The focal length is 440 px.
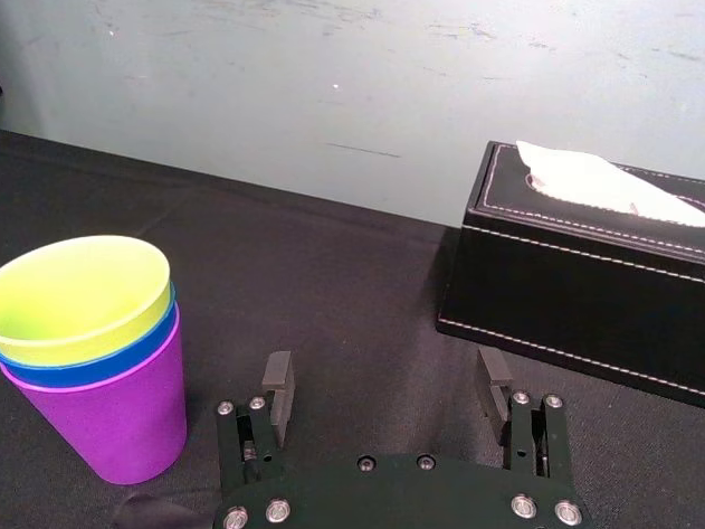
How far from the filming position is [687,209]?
0.845 ft

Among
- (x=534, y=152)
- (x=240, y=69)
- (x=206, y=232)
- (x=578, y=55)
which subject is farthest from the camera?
(x=240, y=69)

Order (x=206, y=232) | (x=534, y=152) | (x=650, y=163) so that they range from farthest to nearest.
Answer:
1. (x=650, y=163)
2. (x=206, y=232)
3. (x=534, y=152)

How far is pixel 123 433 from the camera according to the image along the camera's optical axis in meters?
0.174

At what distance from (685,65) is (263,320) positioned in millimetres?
550

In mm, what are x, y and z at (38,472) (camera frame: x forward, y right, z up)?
(206, -149, -99)

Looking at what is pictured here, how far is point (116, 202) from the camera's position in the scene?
1.368 feet

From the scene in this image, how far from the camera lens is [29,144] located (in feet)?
1.672

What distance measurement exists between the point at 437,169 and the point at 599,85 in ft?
0.755

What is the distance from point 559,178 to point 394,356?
5.96 inches

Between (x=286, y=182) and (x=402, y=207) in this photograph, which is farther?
(x=286, y=182)

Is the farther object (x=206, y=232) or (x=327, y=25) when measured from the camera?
(x=327, y=25)

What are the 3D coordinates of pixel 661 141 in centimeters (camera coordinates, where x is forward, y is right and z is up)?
(54.8, 38.9, 15.5)

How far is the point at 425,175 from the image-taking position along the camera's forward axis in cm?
67.7

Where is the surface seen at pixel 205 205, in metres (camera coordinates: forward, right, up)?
(0.423, -0.141, 0.057)

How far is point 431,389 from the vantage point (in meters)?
0.262

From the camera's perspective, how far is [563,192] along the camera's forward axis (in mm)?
268

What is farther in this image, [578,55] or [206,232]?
[578,55]

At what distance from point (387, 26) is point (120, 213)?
413 millimetres

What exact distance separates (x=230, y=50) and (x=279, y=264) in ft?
1.560

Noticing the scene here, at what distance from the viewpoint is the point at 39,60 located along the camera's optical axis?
0.817 metres

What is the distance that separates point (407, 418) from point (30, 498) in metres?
0.184

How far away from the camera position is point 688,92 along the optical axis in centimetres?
51.1
